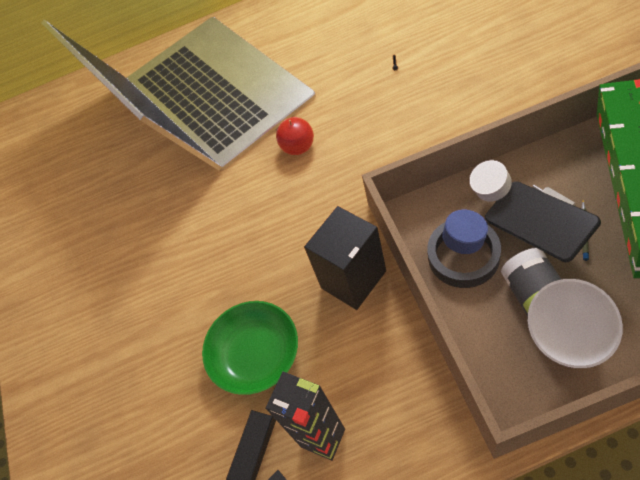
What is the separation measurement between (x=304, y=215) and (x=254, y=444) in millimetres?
349

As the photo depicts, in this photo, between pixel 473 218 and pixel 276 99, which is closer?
pixel 473 218

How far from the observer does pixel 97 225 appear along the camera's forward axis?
3.415ft

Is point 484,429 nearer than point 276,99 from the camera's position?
Yes

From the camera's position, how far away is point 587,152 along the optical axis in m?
0.936

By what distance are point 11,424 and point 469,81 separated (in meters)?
0.865

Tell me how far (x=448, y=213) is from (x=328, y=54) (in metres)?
0.403

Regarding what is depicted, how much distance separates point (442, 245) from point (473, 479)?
12.37 inches

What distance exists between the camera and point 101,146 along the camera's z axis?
1.131 m

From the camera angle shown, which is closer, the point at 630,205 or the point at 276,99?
the point at 630,205

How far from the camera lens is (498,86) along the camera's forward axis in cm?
103.4

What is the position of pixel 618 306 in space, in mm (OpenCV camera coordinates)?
(379, 84, 811)

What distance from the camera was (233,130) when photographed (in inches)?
42.29

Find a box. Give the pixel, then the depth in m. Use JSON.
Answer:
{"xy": [346, 257], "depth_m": 0.785}

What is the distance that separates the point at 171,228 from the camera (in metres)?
1.010

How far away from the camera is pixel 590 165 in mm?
924

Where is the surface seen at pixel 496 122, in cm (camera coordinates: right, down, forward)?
(25.0, -16.6, 90.4)

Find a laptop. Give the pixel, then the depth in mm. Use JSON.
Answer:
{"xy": [204, 91], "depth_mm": 1135}

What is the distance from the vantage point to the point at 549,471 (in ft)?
4.343
